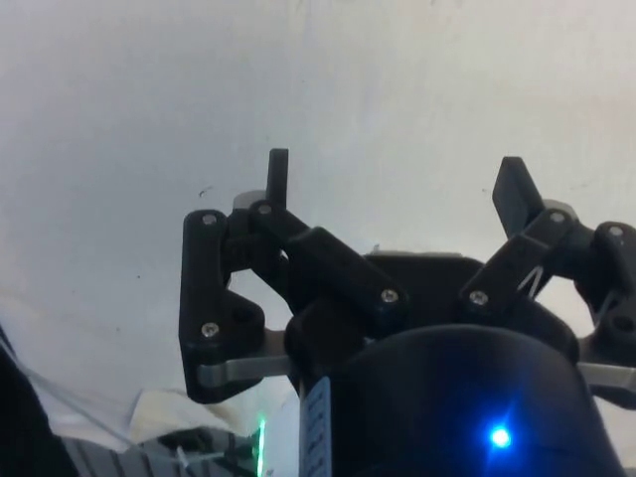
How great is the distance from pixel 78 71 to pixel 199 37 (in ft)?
0.298

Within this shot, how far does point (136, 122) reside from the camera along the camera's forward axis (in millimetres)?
449

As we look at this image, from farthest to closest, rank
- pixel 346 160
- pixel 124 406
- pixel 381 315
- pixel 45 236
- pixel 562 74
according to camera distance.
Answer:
pixel 124 406
pixel 45 236
pixel 346 160
pixel 562 74
pixel 381 315

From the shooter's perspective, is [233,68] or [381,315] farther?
[233,68]

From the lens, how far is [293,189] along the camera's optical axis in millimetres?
488

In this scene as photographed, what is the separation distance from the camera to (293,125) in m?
0.447

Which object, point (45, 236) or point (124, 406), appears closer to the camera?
point (45, 236)

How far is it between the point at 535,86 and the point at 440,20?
86mm

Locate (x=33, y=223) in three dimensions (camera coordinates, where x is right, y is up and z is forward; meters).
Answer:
(-0.245, 0.022, 0.520)

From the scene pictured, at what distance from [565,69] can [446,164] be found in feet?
0.344

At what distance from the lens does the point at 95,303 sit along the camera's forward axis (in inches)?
23.33

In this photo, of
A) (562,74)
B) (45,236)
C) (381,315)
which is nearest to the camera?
(381,315)

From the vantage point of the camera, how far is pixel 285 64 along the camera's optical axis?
41.4cm

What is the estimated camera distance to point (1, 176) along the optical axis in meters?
0.485

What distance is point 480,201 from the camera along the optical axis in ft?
1.620

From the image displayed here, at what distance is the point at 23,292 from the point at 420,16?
0.441m

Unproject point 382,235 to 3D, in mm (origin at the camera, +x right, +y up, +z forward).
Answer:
(54, 12, 522)

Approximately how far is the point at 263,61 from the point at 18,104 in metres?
0.183

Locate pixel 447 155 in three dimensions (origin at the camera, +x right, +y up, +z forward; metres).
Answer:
(0.098, 0.072, 0.464)

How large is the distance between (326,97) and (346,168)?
0.063 m

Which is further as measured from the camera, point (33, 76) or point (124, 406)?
point (124, 406)

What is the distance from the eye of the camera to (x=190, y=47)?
0.407 metres

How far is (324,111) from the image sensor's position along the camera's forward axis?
0.439m
